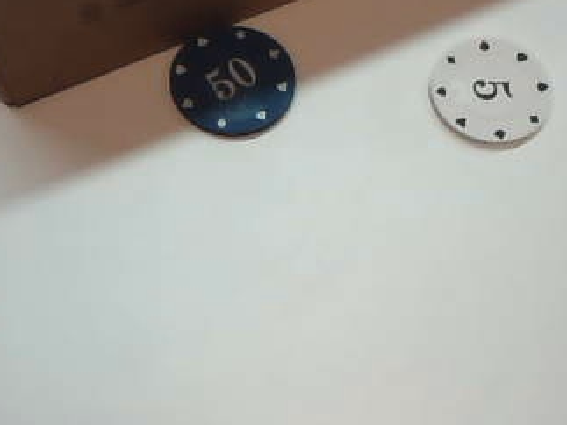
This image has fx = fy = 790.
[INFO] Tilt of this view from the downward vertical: 26°
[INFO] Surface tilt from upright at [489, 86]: 89°
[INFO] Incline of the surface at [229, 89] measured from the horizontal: 1°
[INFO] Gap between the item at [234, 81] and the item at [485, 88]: 4.2 centimetres
